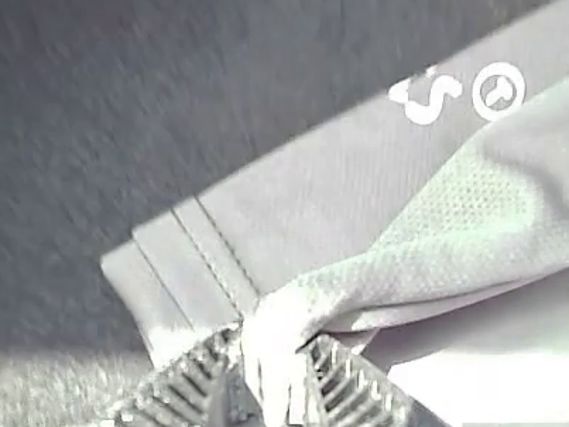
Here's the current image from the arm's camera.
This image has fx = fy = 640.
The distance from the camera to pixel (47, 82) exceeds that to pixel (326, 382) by 0.041 metres.
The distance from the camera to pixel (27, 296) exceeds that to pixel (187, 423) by 0.061 metres.
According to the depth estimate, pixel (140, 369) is 0.157 metres from the camera.
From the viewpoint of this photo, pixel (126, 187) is 0.155 metres away.
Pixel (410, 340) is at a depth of 0.141 metres.
